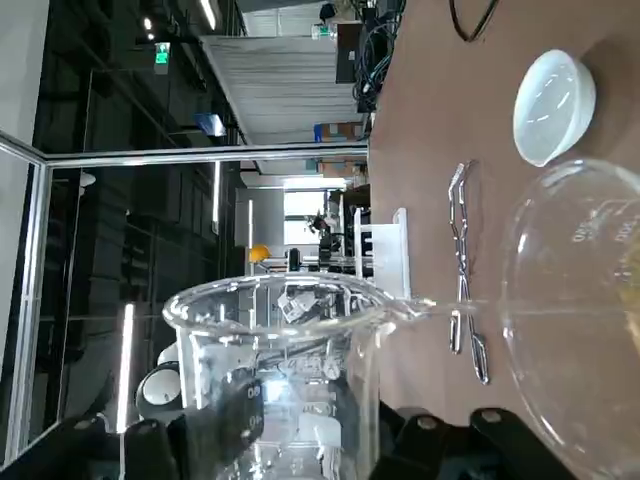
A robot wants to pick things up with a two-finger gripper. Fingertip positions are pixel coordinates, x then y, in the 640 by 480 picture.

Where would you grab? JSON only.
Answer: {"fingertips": [[557, 179], [582, 29]]}

